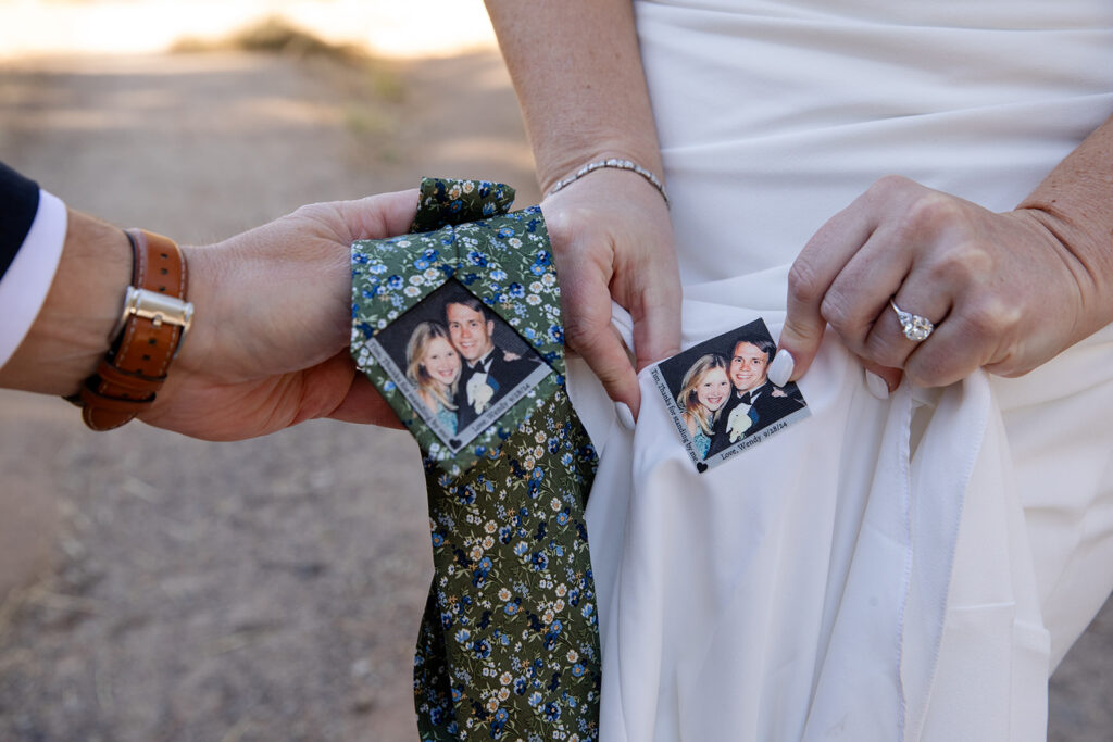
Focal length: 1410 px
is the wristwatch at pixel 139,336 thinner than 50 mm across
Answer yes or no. Yes
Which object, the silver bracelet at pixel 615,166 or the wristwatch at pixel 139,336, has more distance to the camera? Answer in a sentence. The silver bracelet sits farther back.
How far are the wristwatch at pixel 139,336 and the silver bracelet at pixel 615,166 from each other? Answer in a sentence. That's roughly 206 mm.
